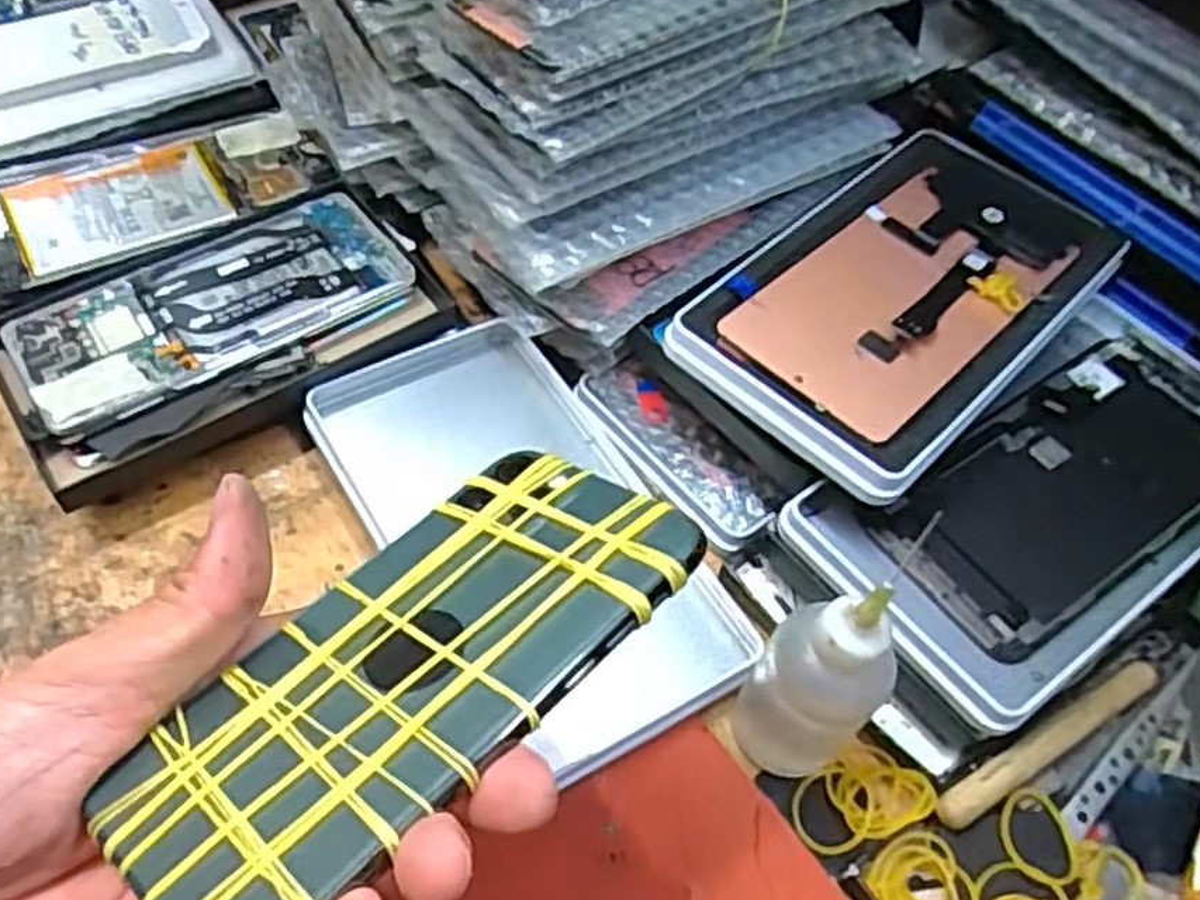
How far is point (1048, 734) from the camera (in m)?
0.317
